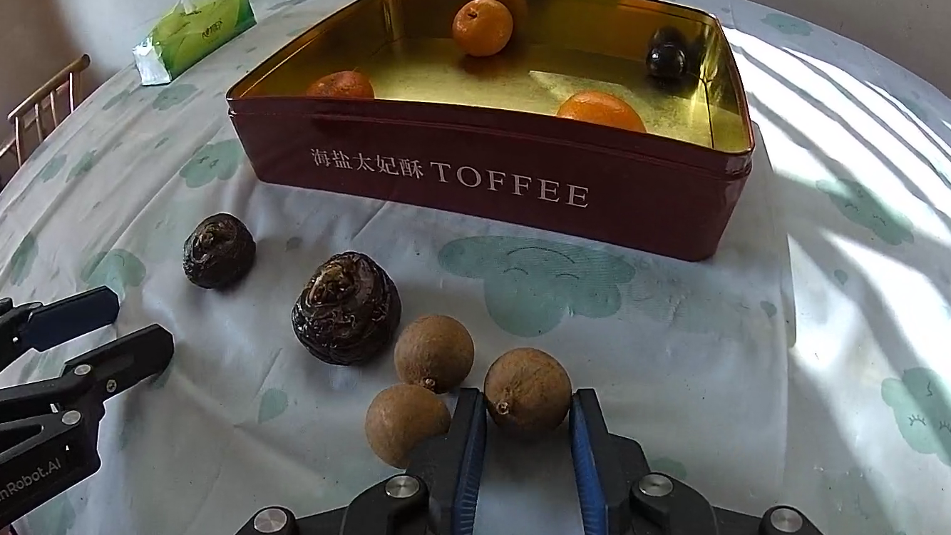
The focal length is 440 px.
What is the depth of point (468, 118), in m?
0.140
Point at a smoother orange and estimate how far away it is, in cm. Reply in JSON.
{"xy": [597, 108], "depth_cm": 17.1}
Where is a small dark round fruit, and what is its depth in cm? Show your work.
Location: (435, 346)
Endpoints: (397, 340), (472, 364)
Size in pixels = sqrt((472 - 397)**2 + (364 - 340)**2) = 79 px
Real size ~ 2.3 cm
Depth = focal length * real size / size in pixels = 440 * 2.3 / 79 = 12.8 cm
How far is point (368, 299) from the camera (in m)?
0.131
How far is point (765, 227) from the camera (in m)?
0.175
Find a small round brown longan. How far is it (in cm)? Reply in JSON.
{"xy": [403, 413], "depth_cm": 10.6}
